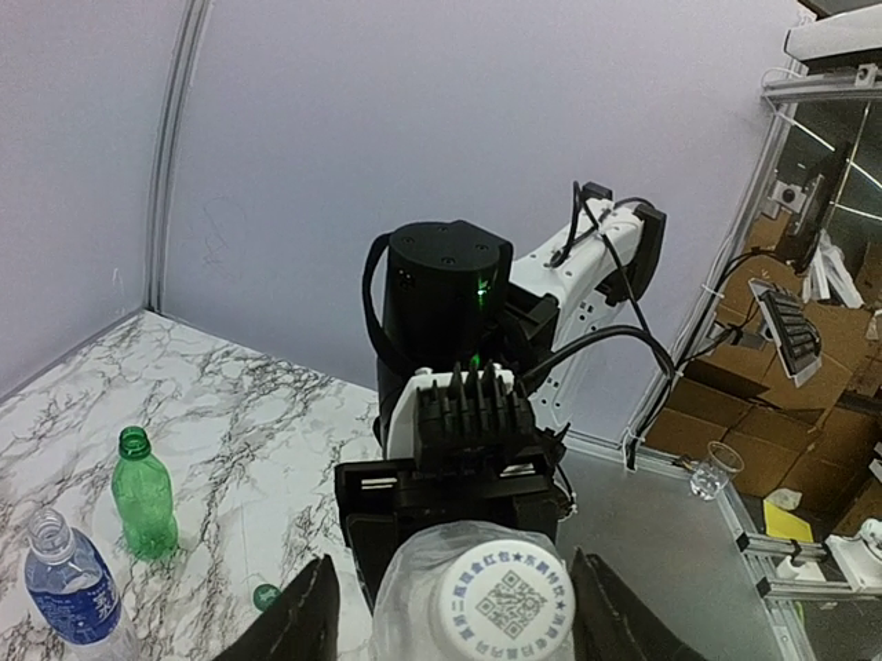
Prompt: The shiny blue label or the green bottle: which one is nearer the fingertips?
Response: the shiny blue label

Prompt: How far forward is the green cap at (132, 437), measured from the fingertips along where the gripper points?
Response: 0.210 m

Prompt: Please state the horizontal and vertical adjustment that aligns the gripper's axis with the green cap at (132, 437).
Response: 0.281 m to the left, 0.133 m down

